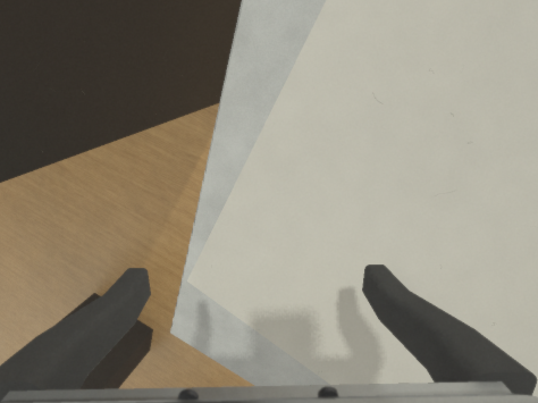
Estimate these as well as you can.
Camera distance of the spot at pixel (378,21)? No need to be exact. Don't use digits.
five inches
Sideways and up-down adjustment to point the claw at the spot at pixel (378,21)? No need to be exact. Don't use digits.
right: two inches and up: four inches
Looking at the image, does the spot at pixel (295,74) sit to the right of the end effector? Answer yes or no.
yes
